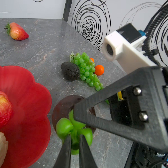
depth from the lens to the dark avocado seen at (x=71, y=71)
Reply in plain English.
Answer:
From the viewpoint of this photo, the dark avocado seen at (x=71, y=71) is 31.0 centimeters away.
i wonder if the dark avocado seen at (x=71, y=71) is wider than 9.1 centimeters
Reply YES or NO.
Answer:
NO.
